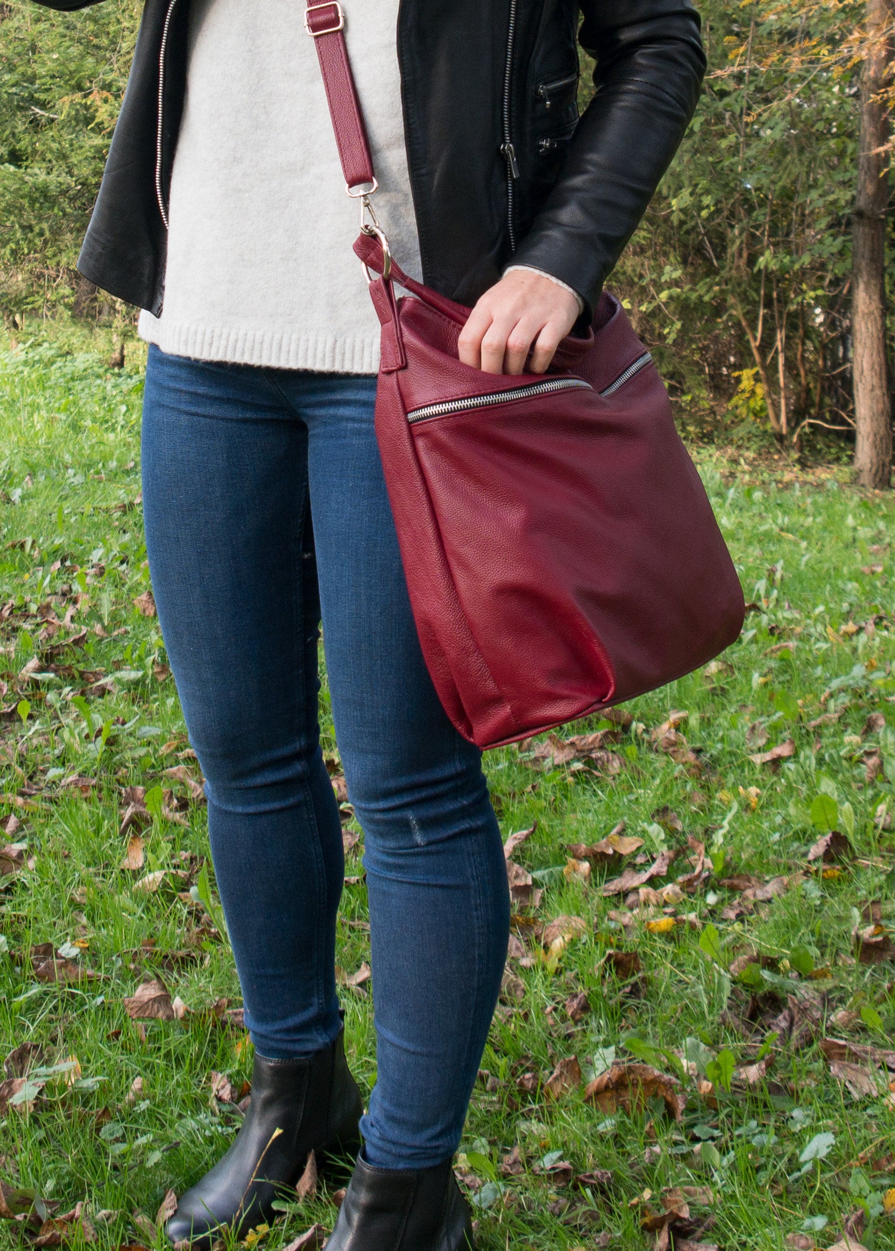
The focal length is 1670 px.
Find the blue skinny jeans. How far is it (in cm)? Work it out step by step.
Location: (274, 753)
Opposite edges: (224, 365), (437, 1160)
Size in the image = √((437 - 224)² + (1160 - 365)²) = 823 px
Real size ≈ 77.3 cm
Depth = focal length × real size / size in the image = 1670 × 77.3 / 823 = 156.9 cm
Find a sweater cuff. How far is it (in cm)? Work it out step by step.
Location: (552, 280)
Opposite edges: (507, 266), (585, 304)
Size in the image = √((585 - 507)² + (304 - 266)²) = 87 px
Real size ≈ 7.3 cm
Depth = focal length × real size / size in the image = 1670 × 7.3 / 87 = 140.1 cm
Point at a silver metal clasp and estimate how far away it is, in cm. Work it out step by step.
Location: (376, 234)
Opposite edges: (374, 179), (384, 280)
Size in the image = √((384 - 374)² + (280 - 179)²) = 101 px
Real size ≈ 8.7 cm
Depth = focal length × real size / size in the image = 1670 × 8.7 / 101 = 143.9 cm
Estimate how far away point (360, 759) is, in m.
1.528
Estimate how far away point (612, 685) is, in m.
1.388
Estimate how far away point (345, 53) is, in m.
1.425
